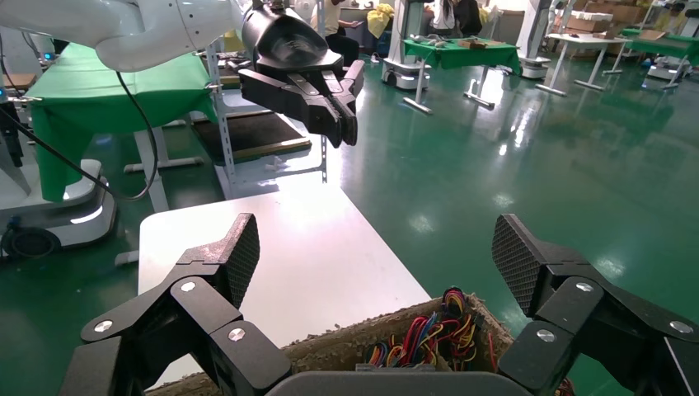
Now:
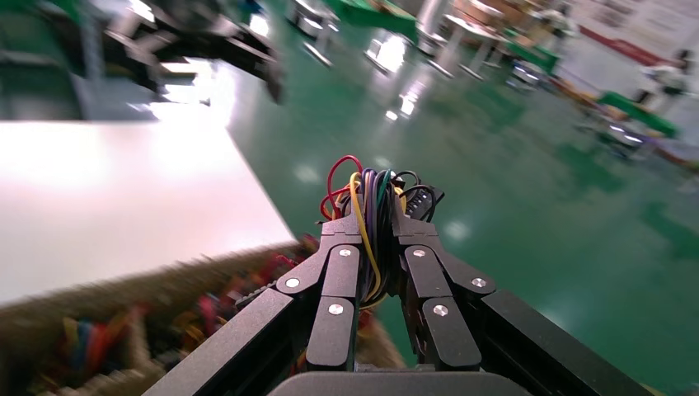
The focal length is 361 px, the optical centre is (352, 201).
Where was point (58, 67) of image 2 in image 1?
[204, 162]
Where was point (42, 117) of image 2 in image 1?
[193, 204]
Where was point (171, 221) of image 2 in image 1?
[300, 286]
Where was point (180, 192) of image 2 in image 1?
[305, 256]
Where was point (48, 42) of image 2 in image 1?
[196, 144]
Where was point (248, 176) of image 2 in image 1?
[368, 232]
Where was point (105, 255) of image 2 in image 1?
hidden
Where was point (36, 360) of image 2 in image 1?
out of view
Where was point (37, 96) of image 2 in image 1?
[189, 188]
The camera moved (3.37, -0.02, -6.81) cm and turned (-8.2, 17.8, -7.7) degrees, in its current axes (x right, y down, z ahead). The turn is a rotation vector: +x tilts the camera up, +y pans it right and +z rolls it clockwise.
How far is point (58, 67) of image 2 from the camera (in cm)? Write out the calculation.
Same point in image 1: (204, 162)
Lens distortion: small
Without the rotation = (204, 162) rotated by (8.2, -17.8, 7.7) degrees = (53, 61)
Shift in y = 61 - 67 = -6 px, too small to triangulate
Depth by eye ≈ 211.3 cm
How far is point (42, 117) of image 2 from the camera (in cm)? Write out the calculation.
Same point in image 1: (193, 204)
Lens distortion: small
Without the rotation = (193, 204) rotated by (8.2, -17.8, 7.7) degrees = (33, 111)
Shift in x = 33 - 42 = -9 px, too small to triangulate
Depth by eye ≈ 177.9 cm
